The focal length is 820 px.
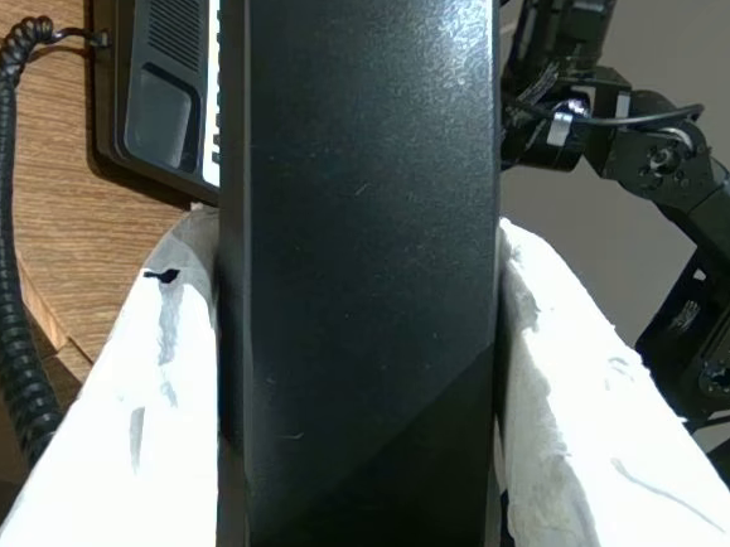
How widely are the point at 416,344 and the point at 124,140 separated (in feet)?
1.33

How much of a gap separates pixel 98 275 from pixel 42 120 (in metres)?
0.09

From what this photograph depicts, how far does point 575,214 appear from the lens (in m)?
1.08

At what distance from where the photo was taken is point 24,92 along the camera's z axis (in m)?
0.45

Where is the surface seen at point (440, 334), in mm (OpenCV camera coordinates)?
(9, 7, 98)

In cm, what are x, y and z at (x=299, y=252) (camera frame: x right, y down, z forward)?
(-0.7, -0.2, 9.5)

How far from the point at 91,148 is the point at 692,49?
0.80 m

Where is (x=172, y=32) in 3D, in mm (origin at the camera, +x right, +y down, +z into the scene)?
(-121, -153, 512)

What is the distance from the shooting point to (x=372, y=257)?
3.85 inches

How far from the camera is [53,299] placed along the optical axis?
0.42m

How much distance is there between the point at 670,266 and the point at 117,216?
0.73 m

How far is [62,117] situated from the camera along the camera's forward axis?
466mm

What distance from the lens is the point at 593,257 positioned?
41.84 inches

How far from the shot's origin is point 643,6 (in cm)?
106.1

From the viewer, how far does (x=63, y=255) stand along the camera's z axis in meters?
0.44

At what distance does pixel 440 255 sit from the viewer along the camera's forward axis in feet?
0.32

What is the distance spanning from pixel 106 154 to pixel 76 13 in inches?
4.17
